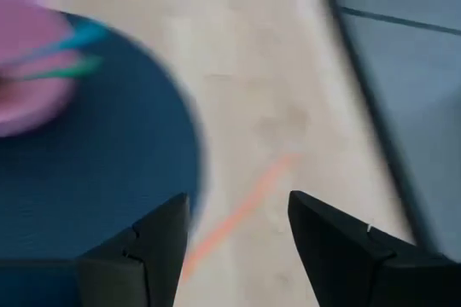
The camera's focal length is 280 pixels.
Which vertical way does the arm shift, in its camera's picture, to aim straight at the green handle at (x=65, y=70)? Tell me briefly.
Move up in the image.
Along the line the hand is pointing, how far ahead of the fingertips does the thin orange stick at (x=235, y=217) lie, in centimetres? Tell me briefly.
Approx. 17.3 cm.
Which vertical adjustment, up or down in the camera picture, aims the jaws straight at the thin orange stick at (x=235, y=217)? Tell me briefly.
Down, in its own frame.
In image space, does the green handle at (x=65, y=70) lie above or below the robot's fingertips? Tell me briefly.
In the photo, the green handle at (x=65, y=70) is above the robot's fingertips.
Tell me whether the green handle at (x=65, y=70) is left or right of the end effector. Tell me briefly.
Left, no doubt.
